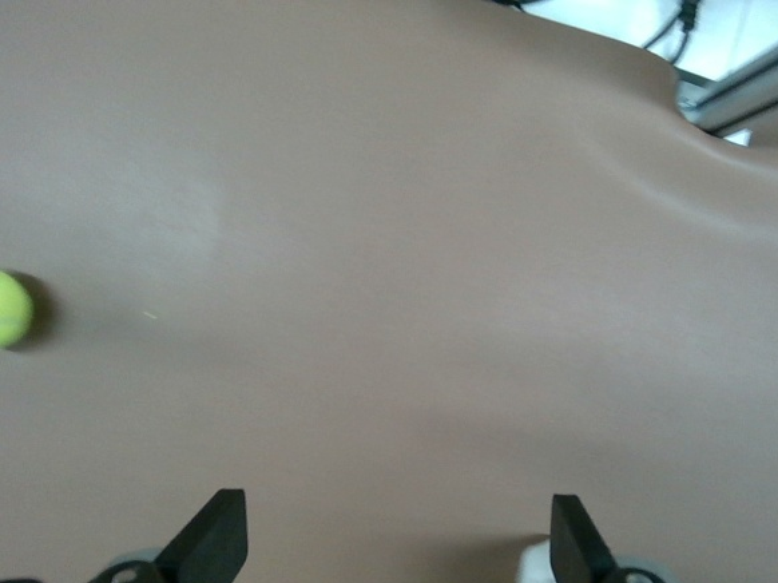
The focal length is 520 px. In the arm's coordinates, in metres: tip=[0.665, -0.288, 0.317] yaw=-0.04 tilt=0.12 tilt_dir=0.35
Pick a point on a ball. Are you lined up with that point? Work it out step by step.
Ball: at (11, 308)
Where the gripper would land: (382, 380)
Gap right in the image: about -0.293 m
Gap up in the image: about 0.072 m
Image right, in the arm's axes = (cos(yaw), sin(yaw)) = (cos(-0.04), sin(-0.04)) = (0.999, -0.040)
Image up, in the arm's axes = (-sin(yaw), cos(yaw)) = (0.040, 0.999)
Move = gap right * image right + gap up * image up = -0.293 * (0.999, -0.040) + 0.072 * (0.040, 0.999) = (-0.290, 0.084) m
Goal = tip + move = (0.665, -0.288) + (-0.290, 0.084) = (0.375, -0.204) m
Distance to move = sqrt((-0.290)^2 + 0.084^2) = 0.302 m
Lined up (within 0.02 m)? 0.302 >= 0.02, so no
